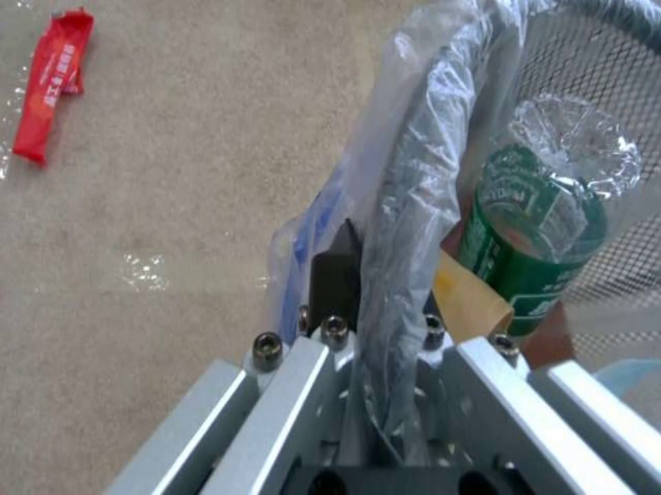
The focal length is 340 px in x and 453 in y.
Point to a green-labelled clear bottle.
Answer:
(533, 240)

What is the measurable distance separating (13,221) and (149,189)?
163mm

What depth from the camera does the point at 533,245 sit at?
0.462 ft

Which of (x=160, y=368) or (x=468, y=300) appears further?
(x=160, y=368)

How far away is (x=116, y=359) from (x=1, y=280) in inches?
6.17

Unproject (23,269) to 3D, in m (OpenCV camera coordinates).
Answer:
(-0.391, 0.023, 0.423)

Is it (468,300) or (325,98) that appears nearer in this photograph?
(468,300)

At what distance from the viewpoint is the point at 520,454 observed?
0.06 m

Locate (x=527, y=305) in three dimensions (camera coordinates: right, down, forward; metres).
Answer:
(0.091, 0.021, 0.158)

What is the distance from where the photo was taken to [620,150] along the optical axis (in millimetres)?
139

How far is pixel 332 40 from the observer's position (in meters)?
0.76

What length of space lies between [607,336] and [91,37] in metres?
0.75

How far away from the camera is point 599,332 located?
0.20 metres

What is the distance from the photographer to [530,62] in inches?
5.18

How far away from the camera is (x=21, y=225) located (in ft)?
1.44

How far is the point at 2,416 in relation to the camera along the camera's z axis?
0.37 metres

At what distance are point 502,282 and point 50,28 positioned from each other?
2.227 feet
